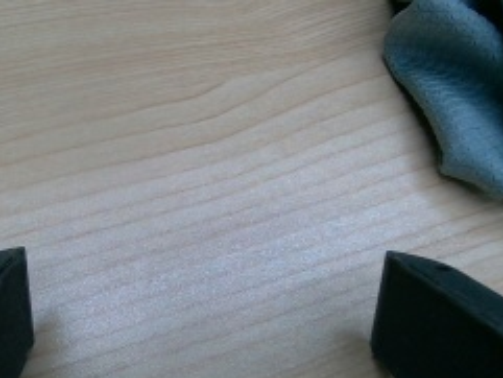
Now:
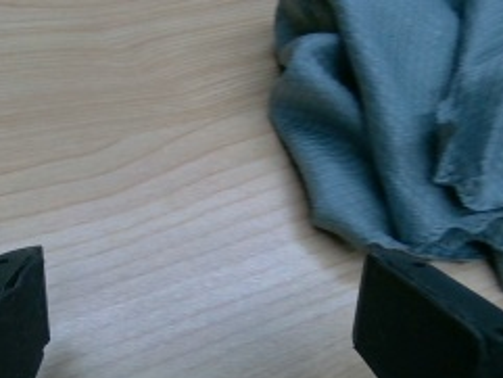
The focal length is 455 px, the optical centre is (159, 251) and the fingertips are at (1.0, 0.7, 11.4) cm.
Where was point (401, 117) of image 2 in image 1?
out of view
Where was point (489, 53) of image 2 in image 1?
out of view
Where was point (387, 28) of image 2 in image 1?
out of view
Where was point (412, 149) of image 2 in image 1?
out of view
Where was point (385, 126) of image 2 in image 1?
out of view
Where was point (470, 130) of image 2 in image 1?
out of view
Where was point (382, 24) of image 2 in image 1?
out of view
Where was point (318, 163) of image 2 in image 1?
[448, 105]
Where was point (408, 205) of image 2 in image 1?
out of view
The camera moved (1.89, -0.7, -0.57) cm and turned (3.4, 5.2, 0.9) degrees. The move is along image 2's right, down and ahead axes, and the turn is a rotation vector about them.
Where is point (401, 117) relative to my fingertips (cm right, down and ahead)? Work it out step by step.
Match in image 1: out of view, so can't triangulate
Depth by eye ≈ 13.1 cm
Right of the camera = (x - centre x) * depth / focal length = (401 - 159) * 13.1 / 455 = 7.0 cm
Down from the camera = (y - centre y) * depth / focal length = (117 - 251) * 13.1 / 455 = -3.9 cm
From the fingertips = (right, down, depth) - fingertips = (7.0, -3.9, 13.1) - (1.0, 0.7, 11.4) = (6.0, -4.6, 1.7) cm
If I closed now, would that point be between the fingertips? no
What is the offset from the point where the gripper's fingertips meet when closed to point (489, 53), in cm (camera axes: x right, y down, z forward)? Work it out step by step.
Match in image 1: out of view, so can't triangulate
Depth by eye ≈ 13.2 cm
Right of the camera = (x - centre x) * depth / focal length = (489 - 159) * 13.2 / 455 = 9.6 cm
Down from the camera = (y - centre y) * depth / focal length = (53 - 251) * 13.2 / 455 = -5.7 cm
From the fingertips = (right, down, depth) - fingertips = (9.6, -5.7, 13.2) - (1.0, 0.7, 11.4) = (8.6, -6.4, 1.8) cm
If I closed now, would that point be between the fingertips? no
